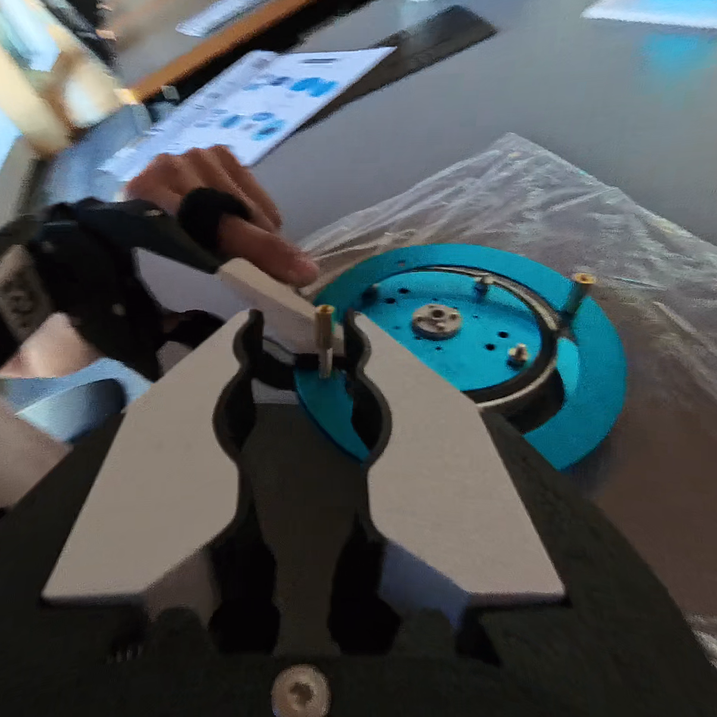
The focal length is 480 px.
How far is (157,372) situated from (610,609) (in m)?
0.210

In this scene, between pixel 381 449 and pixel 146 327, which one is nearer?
pixel 381 449

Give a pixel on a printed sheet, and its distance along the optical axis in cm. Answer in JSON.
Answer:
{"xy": [251, 104], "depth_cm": 57.8}

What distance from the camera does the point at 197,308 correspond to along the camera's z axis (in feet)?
0.633

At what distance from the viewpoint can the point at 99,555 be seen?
6.4 centimetres

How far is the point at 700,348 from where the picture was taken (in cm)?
19.8

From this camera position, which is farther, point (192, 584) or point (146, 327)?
point (146, 327)

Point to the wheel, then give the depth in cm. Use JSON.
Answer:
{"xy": [511, 351], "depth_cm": 18.6}

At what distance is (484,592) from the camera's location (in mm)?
65

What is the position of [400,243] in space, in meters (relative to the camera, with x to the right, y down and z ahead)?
(0.023, -0.071, 0.304)

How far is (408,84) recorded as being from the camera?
461 mm

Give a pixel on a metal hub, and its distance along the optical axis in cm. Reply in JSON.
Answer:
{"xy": [436, 320], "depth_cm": 20.2}

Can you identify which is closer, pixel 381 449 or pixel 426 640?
pixel 426 640

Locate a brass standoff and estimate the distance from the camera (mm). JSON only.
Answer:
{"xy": [324, 339], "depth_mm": 177}

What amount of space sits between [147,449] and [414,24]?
2.076 feet

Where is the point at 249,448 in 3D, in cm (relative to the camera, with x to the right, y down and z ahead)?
(-5.7, 4.6, 23.7)

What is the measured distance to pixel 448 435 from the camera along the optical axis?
91 mm

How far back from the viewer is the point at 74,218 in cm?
19.4

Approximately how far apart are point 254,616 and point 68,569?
13.9 centimetres

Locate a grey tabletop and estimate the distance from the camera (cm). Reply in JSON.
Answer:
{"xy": [604, 104], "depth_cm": 33.1}

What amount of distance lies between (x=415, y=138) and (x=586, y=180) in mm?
150

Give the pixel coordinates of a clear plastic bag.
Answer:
(666, 289)

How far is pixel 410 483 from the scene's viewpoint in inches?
3.14
